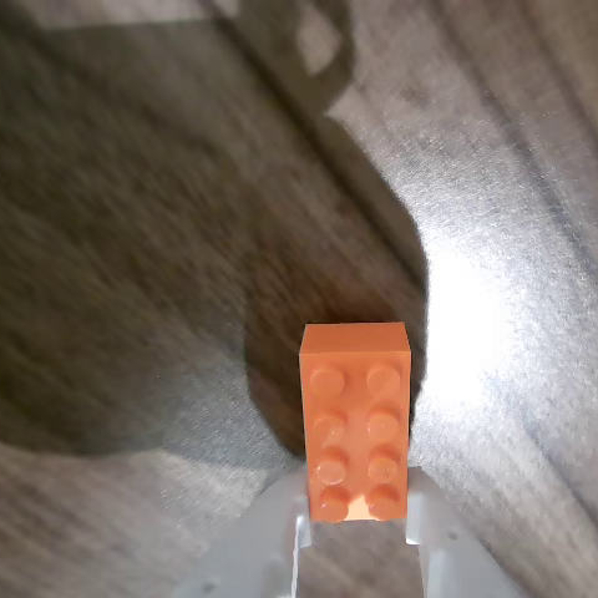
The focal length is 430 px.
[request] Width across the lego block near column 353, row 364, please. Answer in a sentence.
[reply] Edge to edge, the lego block near column 353, row 364 spans 2.0 centimetres.
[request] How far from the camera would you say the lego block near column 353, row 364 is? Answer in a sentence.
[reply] In this image, the depth of the lego block near column 353, row 364 is roughly 7.8 centimetres.
